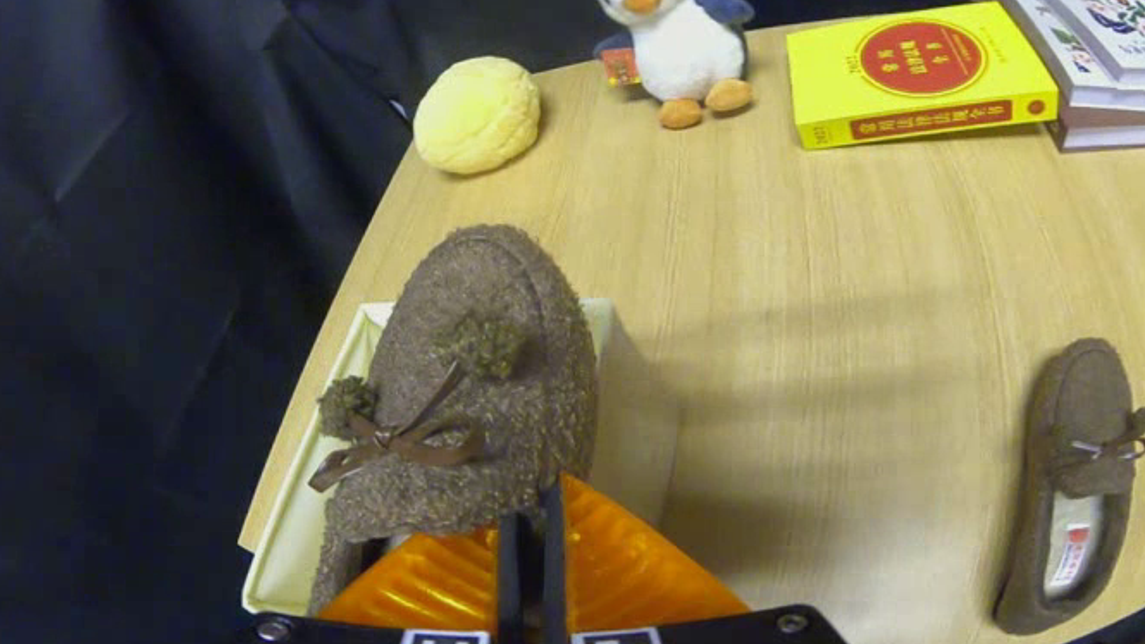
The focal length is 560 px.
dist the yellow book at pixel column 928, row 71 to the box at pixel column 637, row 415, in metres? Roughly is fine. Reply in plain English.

The distance from the yellow book at pixel column 928, row 71 to the box at pixel column 637, row 415 is 0.44 metres.

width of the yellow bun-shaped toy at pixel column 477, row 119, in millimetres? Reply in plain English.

To fit around the yellow bun-shaped toy at pixel column 477, row 119, the fingers should spread 150 millimetres.

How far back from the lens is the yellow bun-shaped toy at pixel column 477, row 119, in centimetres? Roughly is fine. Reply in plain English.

Looking through the camera, the yellow bun-shaped toy at pixel column 477, row 119 is about 63 centimetres away.

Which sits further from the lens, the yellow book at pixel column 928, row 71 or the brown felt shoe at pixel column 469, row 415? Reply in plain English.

In this photo, of the brown felt shoe at pixel column 469, row 415 and the yellow book at pixel column 928, row 71, the more distant one is the yellow book.

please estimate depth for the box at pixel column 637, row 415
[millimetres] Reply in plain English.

In this image, the depth of the box at pixel column 637, row 415 is roughly 299 millimetres.

